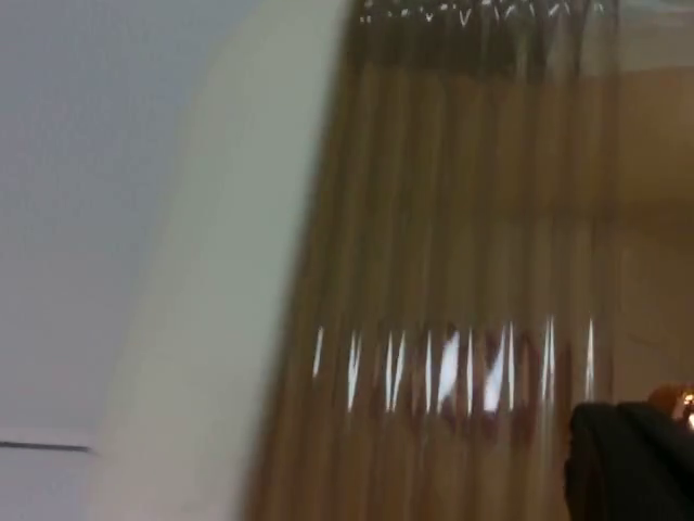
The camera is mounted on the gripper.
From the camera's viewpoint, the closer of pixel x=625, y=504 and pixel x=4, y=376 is pixel x=625, y=504.
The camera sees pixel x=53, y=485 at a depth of 43.0 cm.
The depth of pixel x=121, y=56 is 43.5 cm.
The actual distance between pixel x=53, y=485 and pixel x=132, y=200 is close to 19.2 cm.
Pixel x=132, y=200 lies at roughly 45.5 cm from the camera.
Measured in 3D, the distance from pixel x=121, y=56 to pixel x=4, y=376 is 21.2 cm.
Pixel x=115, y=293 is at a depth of 45.0 cm.
